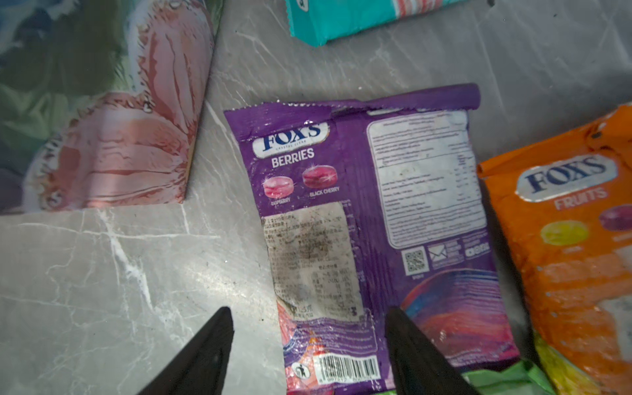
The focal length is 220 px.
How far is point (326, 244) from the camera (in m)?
0.116
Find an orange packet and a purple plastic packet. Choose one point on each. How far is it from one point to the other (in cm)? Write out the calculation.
Orange packet: pixel (558, 184), depth ~ 11.0 cm
Purple plastic packet: pixel (363, 171), depth ~ 11.5 cm
Offset across the image ~ 9.5 cm
Depth offset = 11.5 - 11.0 = 0.5 cm
Distance = sqrt(offset across the image**2 + depth offset**2) = sqrt(9.5**2 + 0.5**2) = 9.5 cm
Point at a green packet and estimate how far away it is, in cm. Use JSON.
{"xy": [323, 21], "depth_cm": 12.2}
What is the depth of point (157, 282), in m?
0.145
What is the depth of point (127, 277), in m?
0.146
